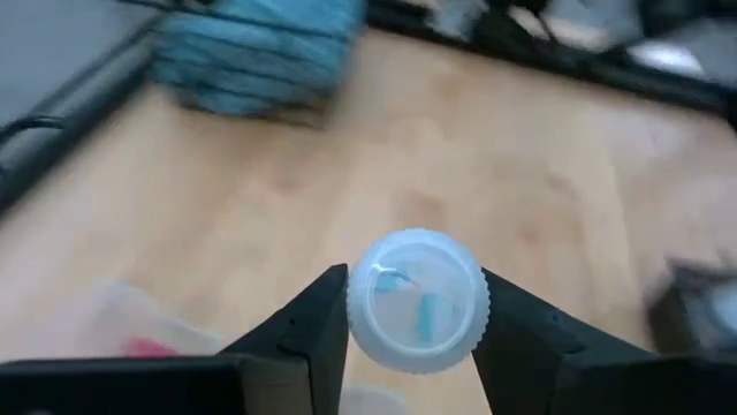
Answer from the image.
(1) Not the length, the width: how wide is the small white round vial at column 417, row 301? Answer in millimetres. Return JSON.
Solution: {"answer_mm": 32}
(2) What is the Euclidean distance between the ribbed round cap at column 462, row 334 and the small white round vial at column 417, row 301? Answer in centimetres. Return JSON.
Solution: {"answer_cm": 1.2}
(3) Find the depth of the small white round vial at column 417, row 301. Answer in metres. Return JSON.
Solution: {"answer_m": 0.080}
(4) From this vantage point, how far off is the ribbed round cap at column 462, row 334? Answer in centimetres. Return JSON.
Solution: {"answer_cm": 7.9}
